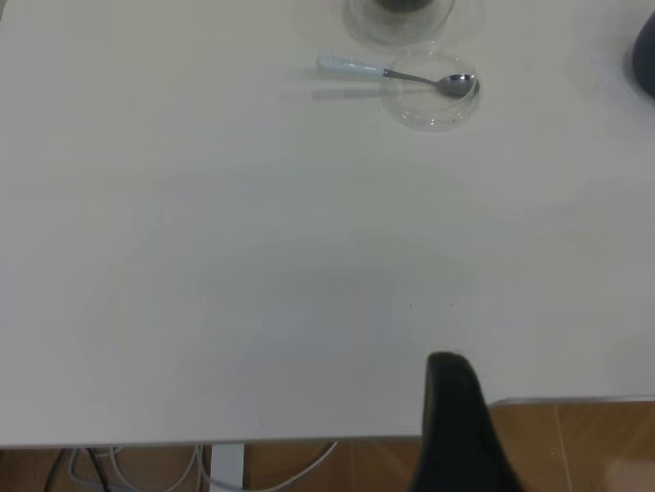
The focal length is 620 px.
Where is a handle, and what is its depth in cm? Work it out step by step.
Pixel: (333, 64)
Opposite edges: (316, 60), (383, 73)
Apparent span = √((383 - 316)² + (73 - 60)²) = 68 px
Real span ≈ 6.4 cm
Depth = focal length · real span / apparent span = 620 · 6.4 / 68 = 58.4 cm
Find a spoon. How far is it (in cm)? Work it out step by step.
Pixel: (455, 86)
Opposite edges: (320, 67), (472, 87)
Apparent span = √((472 - 320)² + (87 - 67)²) = 153 px
Real span ≈ 14.3 cm
Depth = focal length · real span / apparent span = 620 · 14.3 / 153 = 57.9 cm
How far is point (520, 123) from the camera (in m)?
0.567
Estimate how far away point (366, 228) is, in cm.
52.5
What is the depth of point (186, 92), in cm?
58.4
